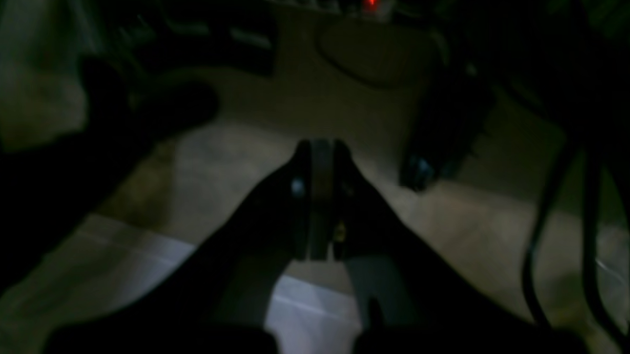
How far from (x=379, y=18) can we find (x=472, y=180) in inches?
16.08

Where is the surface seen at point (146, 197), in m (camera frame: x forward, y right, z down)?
(0.884, -0.524, 0.064)

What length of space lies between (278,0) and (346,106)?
241 millimetres

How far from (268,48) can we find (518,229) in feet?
2.25

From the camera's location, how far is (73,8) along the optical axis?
50.1 centimetres

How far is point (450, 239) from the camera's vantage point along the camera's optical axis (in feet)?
2.37

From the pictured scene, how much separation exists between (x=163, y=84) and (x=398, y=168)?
0.57 m

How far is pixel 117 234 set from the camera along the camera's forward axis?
91.6cm

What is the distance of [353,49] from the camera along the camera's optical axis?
1.748ft

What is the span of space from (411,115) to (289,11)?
30.4cm

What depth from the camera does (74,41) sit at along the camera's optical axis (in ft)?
2.19

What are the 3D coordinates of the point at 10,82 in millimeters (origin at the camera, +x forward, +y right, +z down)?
(779, -850, -264)

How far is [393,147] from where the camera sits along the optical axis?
62.3cm

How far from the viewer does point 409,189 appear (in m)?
0.65

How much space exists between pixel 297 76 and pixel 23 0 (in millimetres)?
670

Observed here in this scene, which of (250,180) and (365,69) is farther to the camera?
(250,180)

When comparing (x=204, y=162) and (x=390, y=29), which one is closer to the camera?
(x=390, y=29)

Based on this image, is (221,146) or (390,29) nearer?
(390,29)

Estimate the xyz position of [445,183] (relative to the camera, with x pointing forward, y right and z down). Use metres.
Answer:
(0.644, 0.295, 0.013)

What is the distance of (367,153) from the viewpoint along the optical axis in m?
0.64

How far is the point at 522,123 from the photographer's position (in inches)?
21.29
